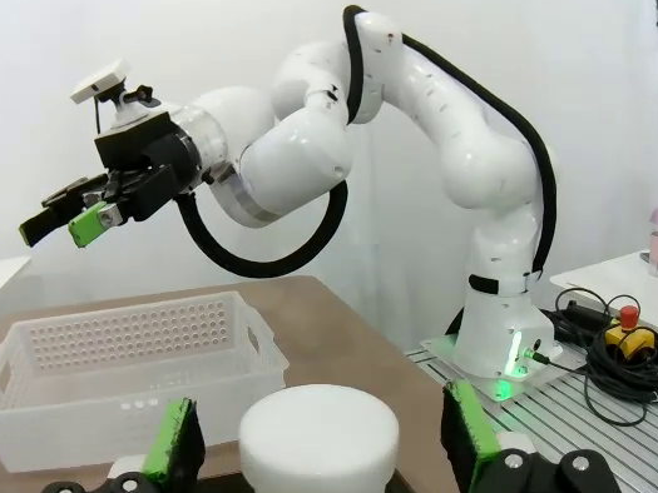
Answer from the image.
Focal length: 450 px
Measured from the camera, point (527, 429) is 0.581 m away.
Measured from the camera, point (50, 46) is 1.058 m away.
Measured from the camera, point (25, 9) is 0.999 m away.
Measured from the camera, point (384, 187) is 1.529 m away.
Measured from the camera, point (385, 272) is 1.623 m away.
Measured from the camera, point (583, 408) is 0.615 m away.
